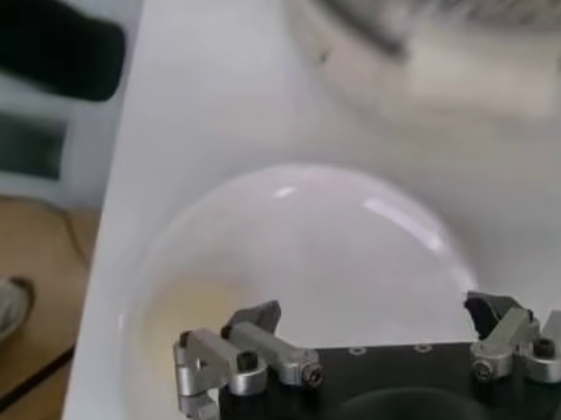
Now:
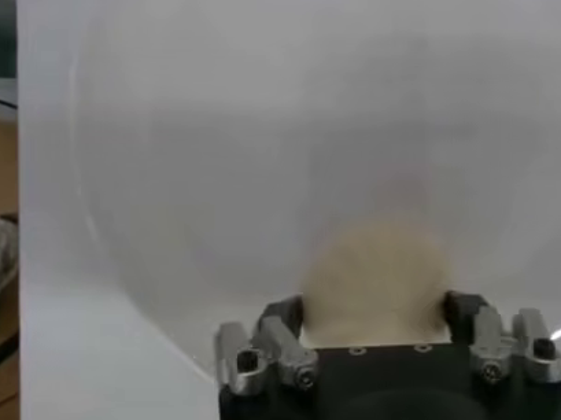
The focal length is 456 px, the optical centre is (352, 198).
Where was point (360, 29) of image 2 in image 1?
[294, 283]
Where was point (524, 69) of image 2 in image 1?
[390, 317]
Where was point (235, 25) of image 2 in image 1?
[220, 274]
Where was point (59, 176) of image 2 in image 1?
[100, 350]
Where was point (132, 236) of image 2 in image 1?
[137, 393]
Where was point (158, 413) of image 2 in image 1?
out of view
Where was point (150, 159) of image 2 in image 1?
[156, 348]
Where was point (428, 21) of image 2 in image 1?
[336, 282]
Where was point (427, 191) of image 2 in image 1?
hidden
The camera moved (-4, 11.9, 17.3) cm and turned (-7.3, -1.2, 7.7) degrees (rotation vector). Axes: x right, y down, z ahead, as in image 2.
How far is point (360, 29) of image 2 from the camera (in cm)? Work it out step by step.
Same point in image 1: (294, 283)
Lens distortion: small
With the camera's turn undone = (294, 283) rotated by (7.3, 1.2, -7.7) degrees = (312, 230)
Parallax in y = 230 − 29 = 201 px
Pixels from centre = 230 − 198 = 32 px
Depth = (focal length × move down − pixels from centre × move ahead) ÷ parallax = (456 × 11.9 − 32 × 17.3) ÷ 201 = (5426.4 − 553.6) ÷ 201 = 4872.8 ÷ 201 = 24.2 cm
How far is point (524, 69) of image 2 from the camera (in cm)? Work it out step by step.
Same point in image 1: (390, 317)
Lens distortion: small
With the camera's turn undone = (390, 317) rotated by (7.3, 1.2, -7.7) degrees = (410, 250)
Parallax in y = 250 − 69 = 181 px
Pixels from centre = 250 − 198 = 52 px
Depth = (focal length × move down − pixels from centre × move ahead) ÷ parallax = (456 × 11.9 − 52 × 17.3) ÷ 181 = (5426.4 − 899.6) ÷ 181 = 4526.8 ÷ 181 = 25.0 cm
